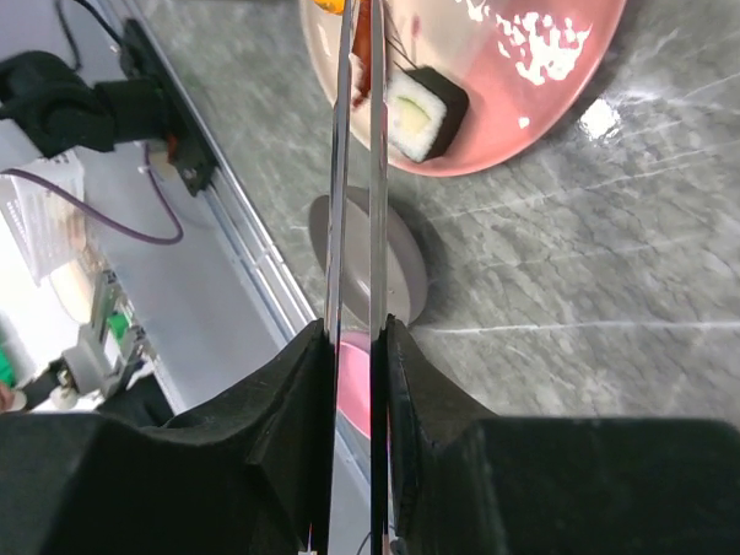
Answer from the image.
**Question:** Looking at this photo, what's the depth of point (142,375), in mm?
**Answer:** 1085

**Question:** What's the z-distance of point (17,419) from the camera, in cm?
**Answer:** 3.4

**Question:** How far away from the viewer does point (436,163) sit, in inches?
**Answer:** 11.3

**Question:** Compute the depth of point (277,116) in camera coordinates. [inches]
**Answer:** 15.7

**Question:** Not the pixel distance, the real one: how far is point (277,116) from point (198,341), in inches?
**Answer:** 15.8

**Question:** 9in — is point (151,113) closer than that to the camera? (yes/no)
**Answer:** No.

